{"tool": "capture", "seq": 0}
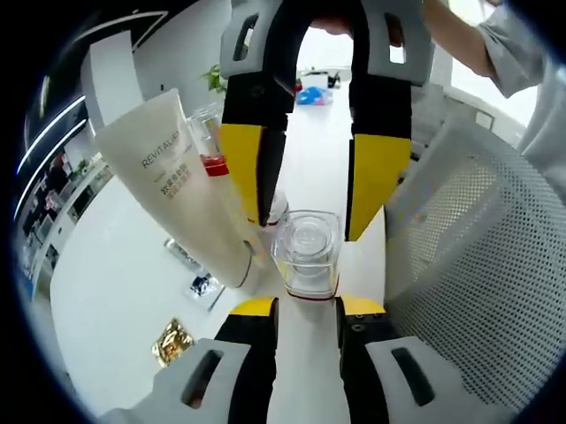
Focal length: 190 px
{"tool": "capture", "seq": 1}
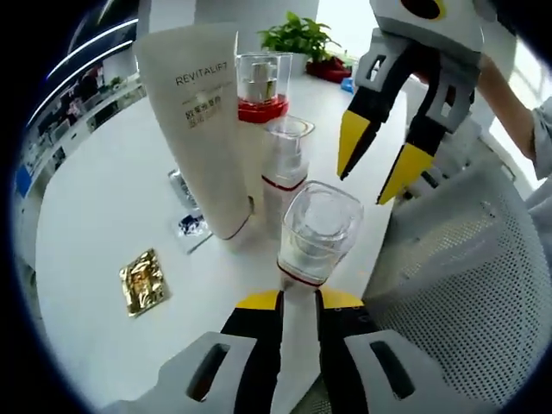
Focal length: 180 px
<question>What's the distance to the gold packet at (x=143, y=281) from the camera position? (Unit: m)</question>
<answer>0.138 m</answer>
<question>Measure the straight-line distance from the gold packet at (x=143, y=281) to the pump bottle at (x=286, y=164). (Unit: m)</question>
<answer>0.193 m</answer>
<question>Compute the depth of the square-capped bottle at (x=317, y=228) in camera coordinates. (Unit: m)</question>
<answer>0.063 m</answer>
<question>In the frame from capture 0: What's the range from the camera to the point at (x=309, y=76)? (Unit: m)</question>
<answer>0.628 m</answer>
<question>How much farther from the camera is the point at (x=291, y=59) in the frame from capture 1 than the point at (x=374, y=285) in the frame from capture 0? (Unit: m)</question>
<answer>0.466 m</answer>
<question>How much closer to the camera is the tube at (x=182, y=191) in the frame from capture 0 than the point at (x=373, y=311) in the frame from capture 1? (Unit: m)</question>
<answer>0.063 m</answer>
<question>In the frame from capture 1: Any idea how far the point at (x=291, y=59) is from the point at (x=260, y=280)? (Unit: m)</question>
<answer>0.924 m</answer>
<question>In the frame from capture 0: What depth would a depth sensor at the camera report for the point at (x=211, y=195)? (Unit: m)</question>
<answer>0.112 m</answer>
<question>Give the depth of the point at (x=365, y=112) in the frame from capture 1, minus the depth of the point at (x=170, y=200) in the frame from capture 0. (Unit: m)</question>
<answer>0.023 m</answer>
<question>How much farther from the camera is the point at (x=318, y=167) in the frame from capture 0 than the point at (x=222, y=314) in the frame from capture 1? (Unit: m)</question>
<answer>0.187 m</answer>
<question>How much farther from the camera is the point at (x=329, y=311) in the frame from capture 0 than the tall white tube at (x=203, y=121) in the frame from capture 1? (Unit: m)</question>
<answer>0.089 m</answer>
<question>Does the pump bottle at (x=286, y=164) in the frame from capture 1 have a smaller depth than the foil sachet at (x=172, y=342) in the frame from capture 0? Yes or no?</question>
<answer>yes</answer>
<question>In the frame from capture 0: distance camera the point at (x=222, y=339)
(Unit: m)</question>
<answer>0.064 m</answer>
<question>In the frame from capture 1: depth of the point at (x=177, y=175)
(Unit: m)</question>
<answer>0.233 m</answer>
